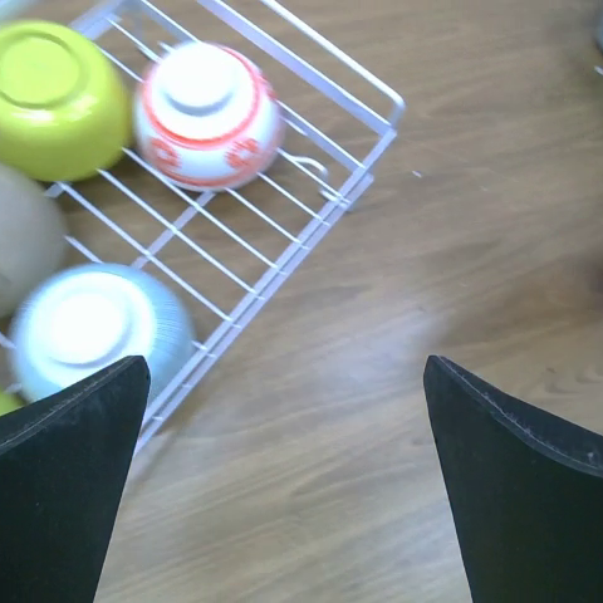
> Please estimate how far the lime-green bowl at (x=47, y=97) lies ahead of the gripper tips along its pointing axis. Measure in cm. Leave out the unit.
22.6
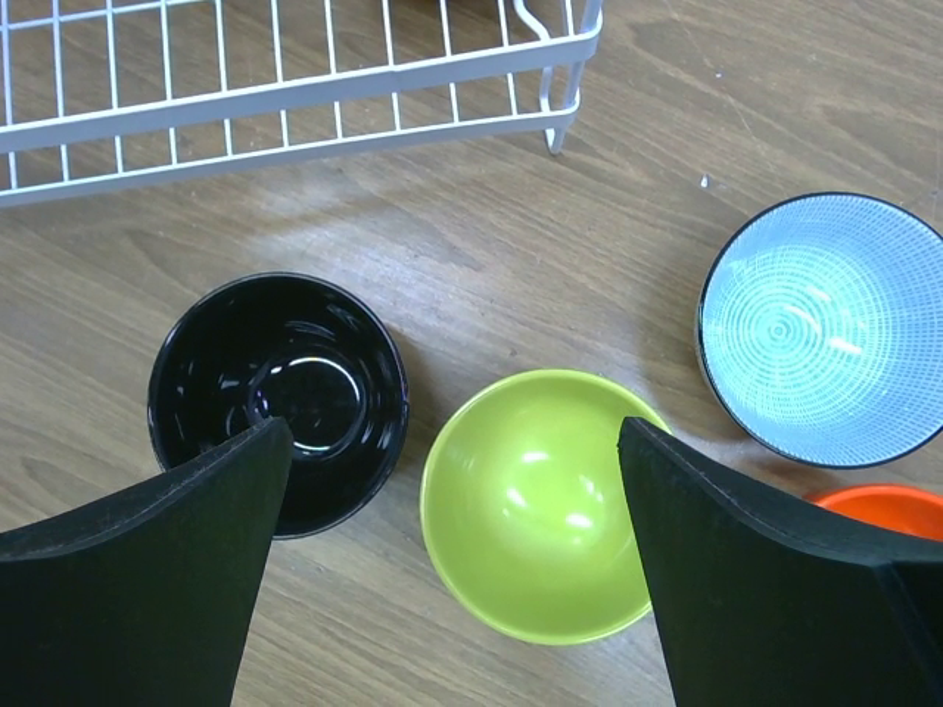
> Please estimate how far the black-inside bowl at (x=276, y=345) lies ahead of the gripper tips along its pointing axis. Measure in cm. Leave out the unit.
10.9
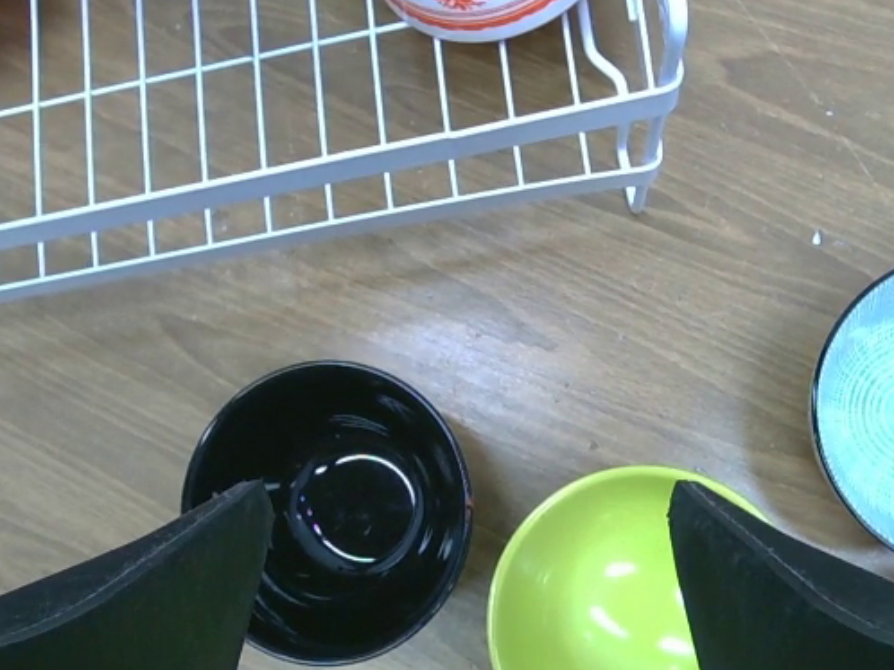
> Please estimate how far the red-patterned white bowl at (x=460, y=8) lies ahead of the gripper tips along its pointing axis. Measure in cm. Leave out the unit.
20.8
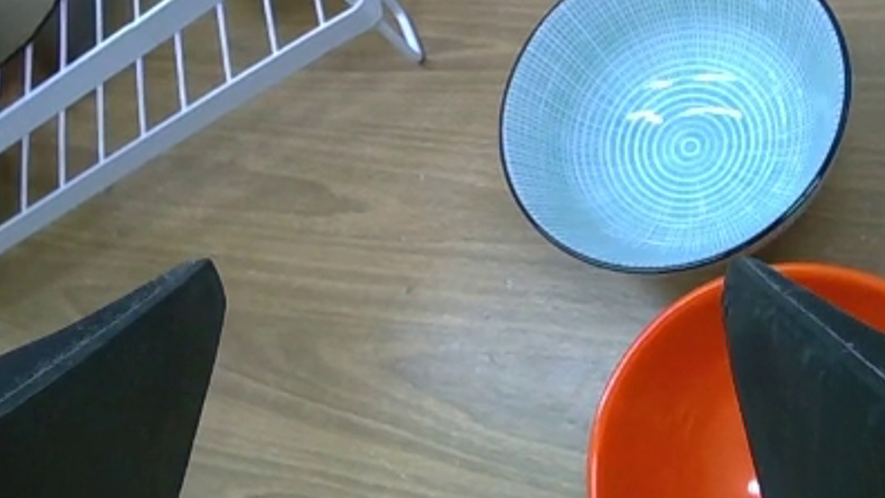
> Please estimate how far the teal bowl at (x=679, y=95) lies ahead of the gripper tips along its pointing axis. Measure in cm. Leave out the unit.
14.4
